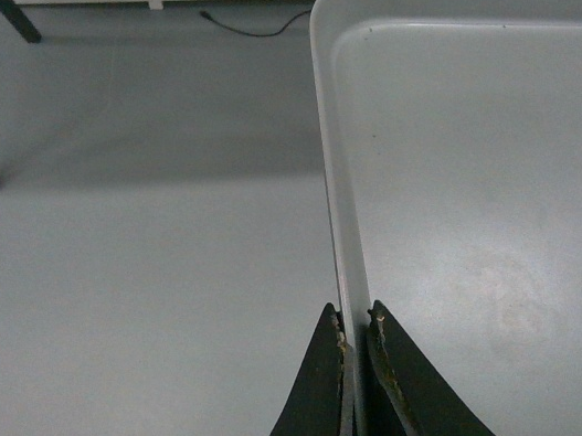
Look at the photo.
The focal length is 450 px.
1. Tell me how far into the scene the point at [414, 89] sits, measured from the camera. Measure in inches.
5.6 in from the camera.
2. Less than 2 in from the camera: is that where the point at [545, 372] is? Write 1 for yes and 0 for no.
0
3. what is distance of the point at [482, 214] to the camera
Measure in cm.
12.0 cm, roughly.
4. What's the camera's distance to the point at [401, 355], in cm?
7.6 cm, roughly.
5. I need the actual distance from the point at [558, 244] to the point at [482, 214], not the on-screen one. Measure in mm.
Straight line: 21 mm.
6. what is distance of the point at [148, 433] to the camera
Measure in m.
About 0.839 m.
